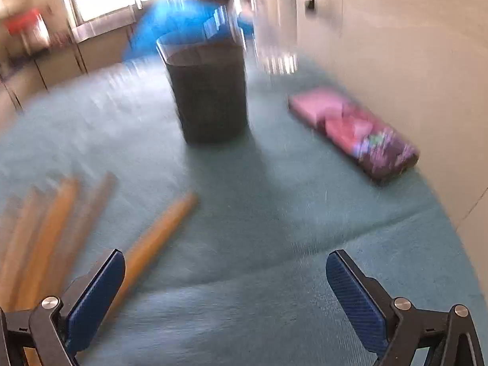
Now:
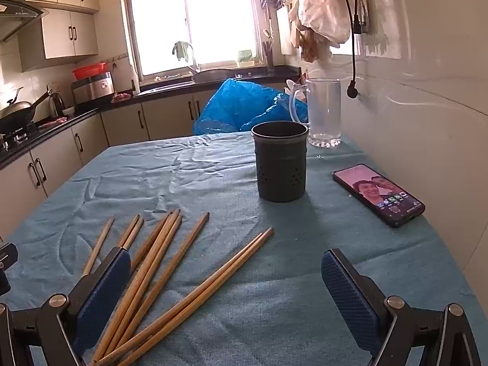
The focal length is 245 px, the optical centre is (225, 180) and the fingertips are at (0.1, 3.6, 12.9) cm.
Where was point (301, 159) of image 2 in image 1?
[238, 86]
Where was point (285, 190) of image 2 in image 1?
[215, 130]
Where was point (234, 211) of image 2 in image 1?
[149, 168]
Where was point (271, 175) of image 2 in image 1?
[191, 112]
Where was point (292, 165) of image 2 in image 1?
[223, 96]
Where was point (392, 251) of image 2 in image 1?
[380, 227]
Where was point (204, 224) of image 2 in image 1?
[107, 194]
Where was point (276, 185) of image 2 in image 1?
[201, 125]
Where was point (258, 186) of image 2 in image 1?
[181, 127]
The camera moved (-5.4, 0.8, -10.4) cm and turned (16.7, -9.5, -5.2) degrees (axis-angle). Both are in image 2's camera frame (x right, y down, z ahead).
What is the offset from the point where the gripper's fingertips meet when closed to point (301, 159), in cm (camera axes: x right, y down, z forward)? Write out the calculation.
In image 1: (238, 86)
Lens distortion: too large to triangulate
Depth by eye ≈ 32.7 cm
Right of the camera ≈ 10.6 cm
Down from the camera ≈ -3.0 cm
From the fingertips = (right, down, depth) - fingertips = (10.6, -3.0, 32.7) - (0.1, 3.6, 12.9) = (10.5, -6.6, 19.8) cm
Between the fingers? no
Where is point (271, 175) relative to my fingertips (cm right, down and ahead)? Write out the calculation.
In image 1: (191, 112)
Lens distortion: small
Without the rotation = (191, 112) rotated by (-16.7, 9.5, 5.2) degrees = (235, 185)
Shift in x = 235 - 271 = -36 px
Pixels from centre = 235 - 225 = 10 px
Depth = (focal length * move right - pixels from centre * move ahead) / shift = (245 * (-5.4) - 10 * (-10.4)) / (-36) = (-1323 - (-104)) / (-36) = -1219 / (-36) = 33.9 cm
Right of the camera = (x - centre x) * depth / focal length = (271 - 225) * 33.9 / 245 = 6.4 cm
Down from the camera = (y - centre y) * depth / focal length = (175 - 180) * 33.9 / 245 = -0.7 cm
From the fingertips = (right, down, depth) - fingertips = (6.4, -0.7, 33.9) - (0.1, 3.6, 12.9) = (6.3, -4.3, 21.0) cm
Between the fingers? no
